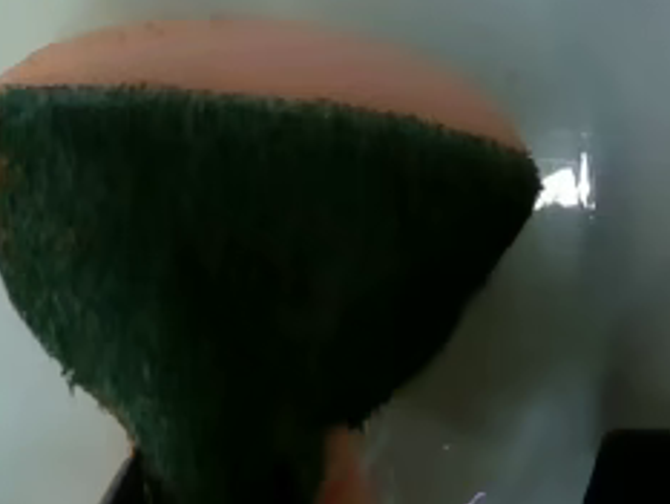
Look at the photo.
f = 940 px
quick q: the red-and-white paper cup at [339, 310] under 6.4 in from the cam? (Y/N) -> not found
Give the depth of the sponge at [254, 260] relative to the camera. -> 3.1 in
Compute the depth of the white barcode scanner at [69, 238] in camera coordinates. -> not visible
